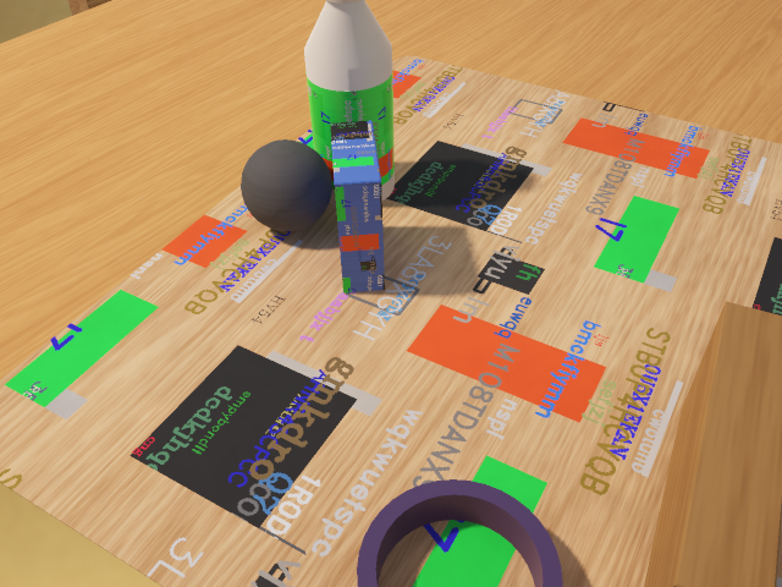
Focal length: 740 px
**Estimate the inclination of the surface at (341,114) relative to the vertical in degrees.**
Approx. 0°

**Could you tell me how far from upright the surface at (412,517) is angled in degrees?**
Approx. 0°

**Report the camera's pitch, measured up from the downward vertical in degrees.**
Approx. 47°

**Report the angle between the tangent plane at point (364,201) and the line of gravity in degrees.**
Approx. 0°

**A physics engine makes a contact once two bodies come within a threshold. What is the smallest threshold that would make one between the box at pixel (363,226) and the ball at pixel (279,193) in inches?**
Approx. 0.2 inches

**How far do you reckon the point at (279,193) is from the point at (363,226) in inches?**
Approx. 3.1 inches

